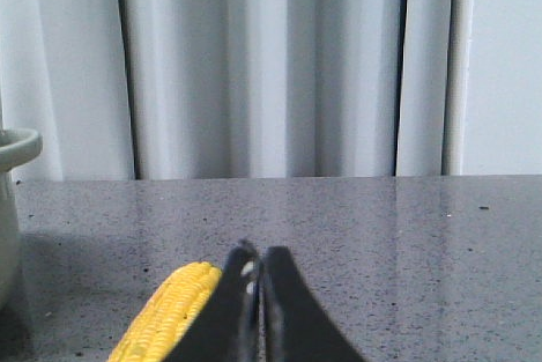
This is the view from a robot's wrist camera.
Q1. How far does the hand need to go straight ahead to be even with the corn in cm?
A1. 14.3

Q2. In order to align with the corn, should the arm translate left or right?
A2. left

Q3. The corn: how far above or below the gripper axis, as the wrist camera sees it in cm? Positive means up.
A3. -11.0

